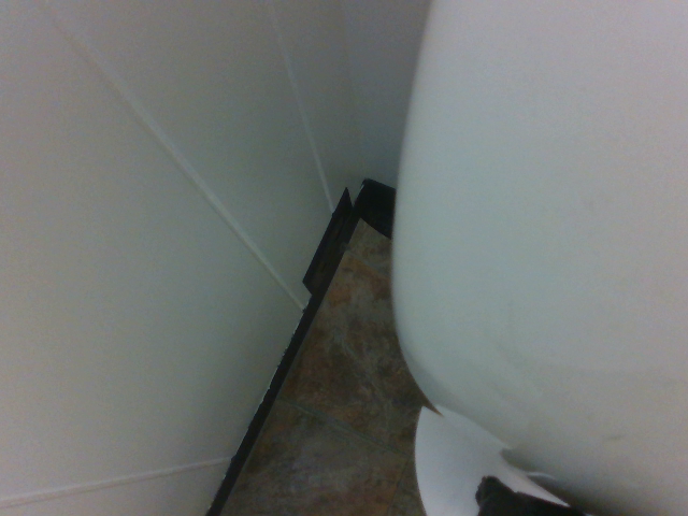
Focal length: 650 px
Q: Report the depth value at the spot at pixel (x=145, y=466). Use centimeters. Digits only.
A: 46.6
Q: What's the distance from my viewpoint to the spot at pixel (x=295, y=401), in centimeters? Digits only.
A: 84.1
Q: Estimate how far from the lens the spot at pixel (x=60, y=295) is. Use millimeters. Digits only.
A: 281
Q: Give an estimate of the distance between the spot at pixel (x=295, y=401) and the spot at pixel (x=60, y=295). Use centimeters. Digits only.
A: 58.9
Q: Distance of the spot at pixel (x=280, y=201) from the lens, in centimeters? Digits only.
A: 51.5
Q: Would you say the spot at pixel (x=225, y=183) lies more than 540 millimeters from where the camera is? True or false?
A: False.
